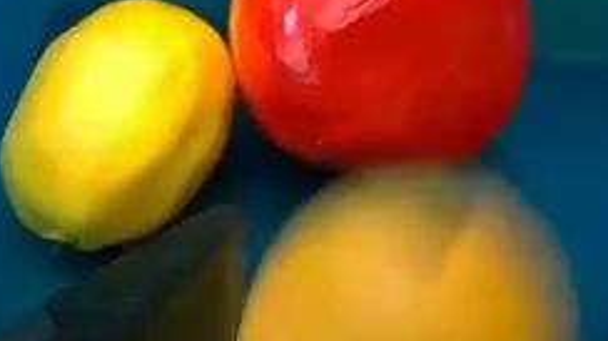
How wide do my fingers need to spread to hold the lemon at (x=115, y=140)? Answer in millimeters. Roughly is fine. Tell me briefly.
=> Maybe 47 millimeters.
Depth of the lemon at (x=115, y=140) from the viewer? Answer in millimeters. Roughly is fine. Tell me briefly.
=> Maybe 180 millimeters.
